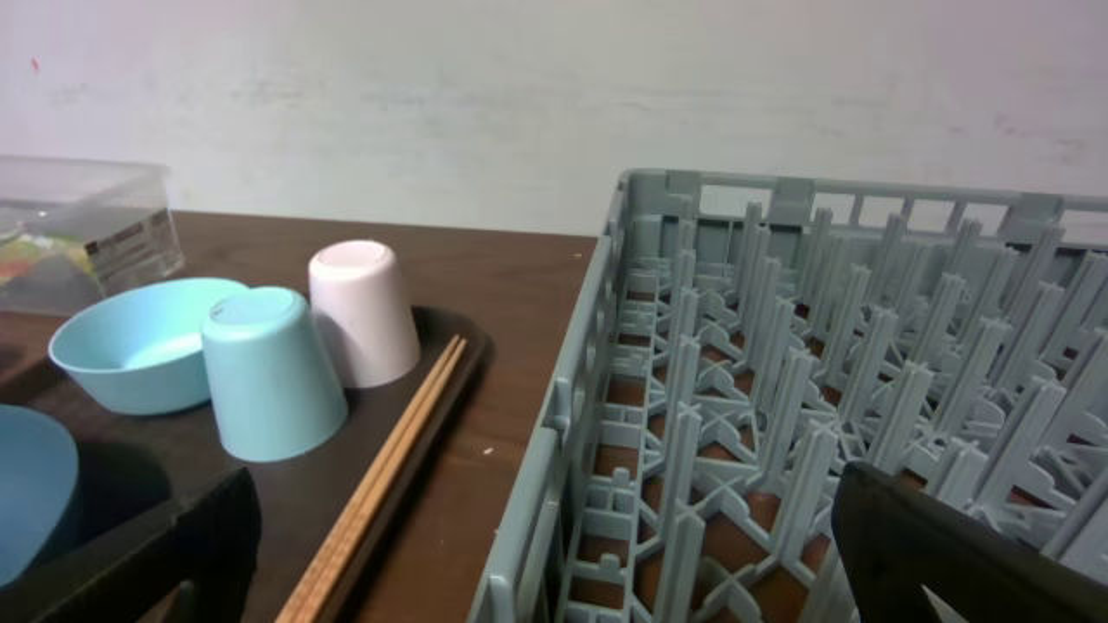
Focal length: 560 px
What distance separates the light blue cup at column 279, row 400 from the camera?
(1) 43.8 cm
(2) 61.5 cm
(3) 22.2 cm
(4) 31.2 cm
4
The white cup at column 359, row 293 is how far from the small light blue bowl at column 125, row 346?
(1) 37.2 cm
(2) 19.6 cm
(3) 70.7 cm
2
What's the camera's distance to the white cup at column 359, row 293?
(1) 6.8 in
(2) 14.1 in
2
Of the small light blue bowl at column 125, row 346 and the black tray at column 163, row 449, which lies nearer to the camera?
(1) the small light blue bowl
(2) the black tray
2
